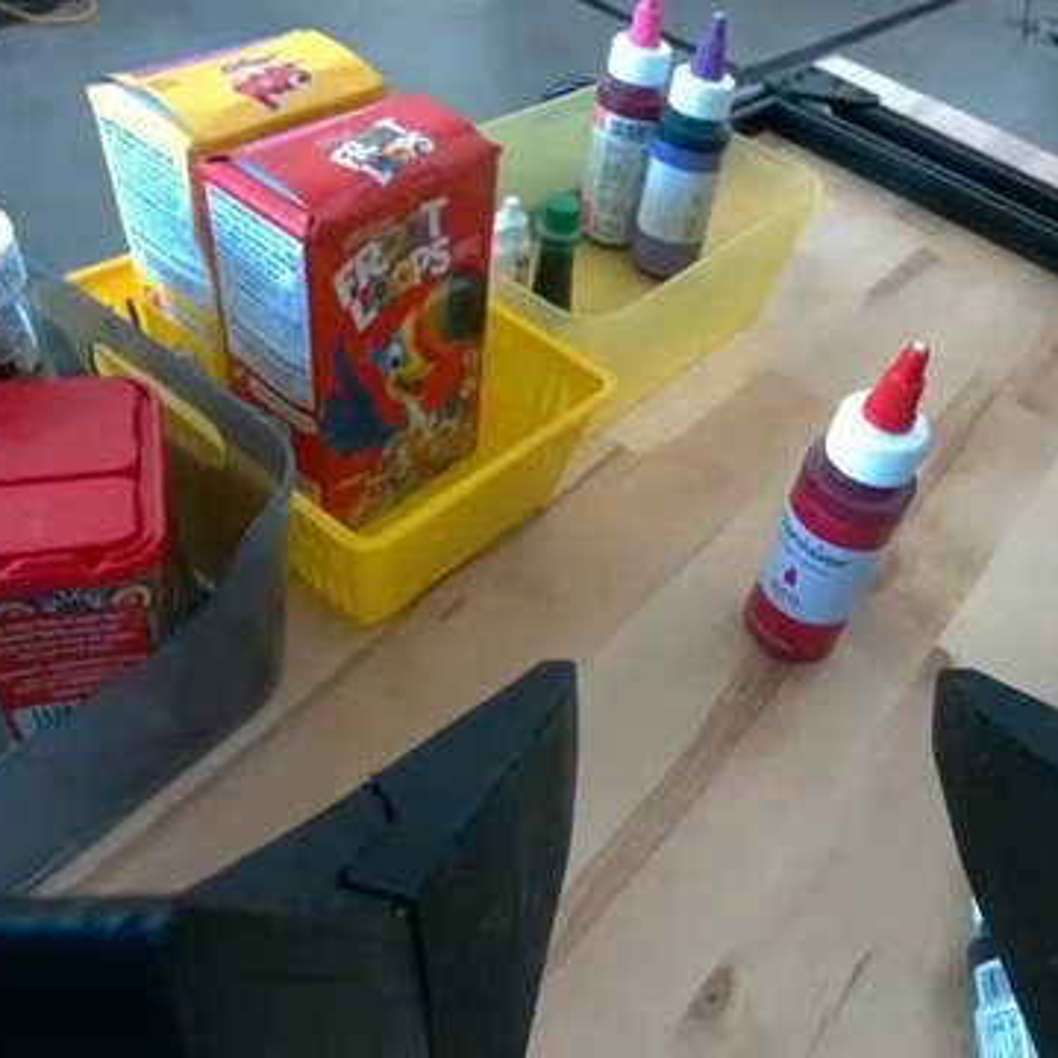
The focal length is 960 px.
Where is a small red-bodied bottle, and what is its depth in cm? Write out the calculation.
Position in the image: (856, 483)
Edges: (800, 476), (897, 525)
Size in the image = √((897 − 800)² + (525 − 476)²) = 109 px
Actual size ≈ 3.2 cm
Distance = focal length × actual size / size in the image = 960 × 3.2 / 109 = 28.2 cm
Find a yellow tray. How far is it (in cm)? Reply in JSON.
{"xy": [374, 568], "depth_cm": 26.7}
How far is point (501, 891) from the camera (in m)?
0.07
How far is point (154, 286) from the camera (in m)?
0.29
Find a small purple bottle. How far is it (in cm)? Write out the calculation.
Position in the image: (695, 127)
Edges: (653, 137), (724, 154)
Size in the image = √((724 − 653)² + (154 − 137)²) = 73 px
Actual size ≈ 3.3 cm
Distance = focal length × actual size / size in the image = 960 × 3.3 / 73 = 43.4 cm
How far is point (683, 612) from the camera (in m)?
0.33
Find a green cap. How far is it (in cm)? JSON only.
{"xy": [556, 224], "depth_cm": 37.7}
